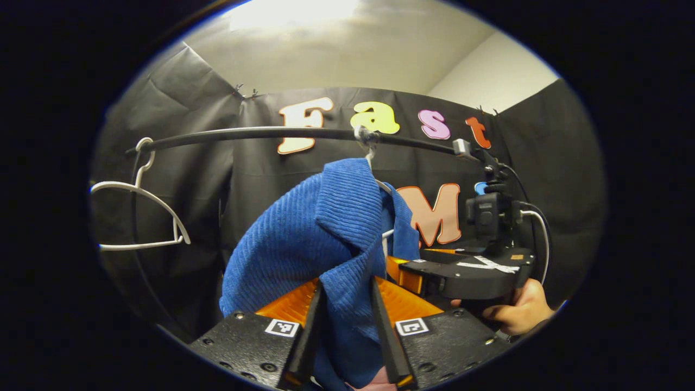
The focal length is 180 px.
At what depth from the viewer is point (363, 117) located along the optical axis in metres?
0.745

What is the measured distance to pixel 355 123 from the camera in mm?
737

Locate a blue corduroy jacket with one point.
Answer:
(320, 233)

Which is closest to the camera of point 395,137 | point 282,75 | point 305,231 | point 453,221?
point 305,231

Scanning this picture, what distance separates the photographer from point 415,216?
2.179 ft

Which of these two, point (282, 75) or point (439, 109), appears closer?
point (439, 109)

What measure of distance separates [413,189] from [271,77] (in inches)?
76.82

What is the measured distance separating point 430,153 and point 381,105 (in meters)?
0.371

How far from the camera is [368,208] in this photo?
5.15 inches

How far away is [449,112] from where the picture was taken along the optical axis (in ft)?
2.680

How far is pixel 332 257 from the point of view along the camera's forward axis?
12.0 centimetres

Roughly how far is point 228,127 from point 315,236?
83.4 cm

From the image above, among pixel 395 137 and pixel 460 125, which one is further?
pixel 460 125

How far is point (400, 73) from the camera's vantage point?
1.478 m

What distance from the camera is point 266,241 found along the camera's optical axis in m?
0.102

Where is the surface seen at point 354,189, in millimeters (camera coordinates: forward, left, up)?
(136, -6, 7)

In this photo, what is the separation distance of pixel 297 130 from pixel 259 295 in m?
0.217

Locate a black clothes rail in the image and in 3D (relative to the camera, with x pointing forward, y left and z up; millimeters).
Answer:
(244, 133), at (184, 133, 95)

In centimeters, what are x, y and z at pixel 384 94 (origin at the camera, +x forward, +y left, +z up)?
(79.8, -21.0, 65.9)
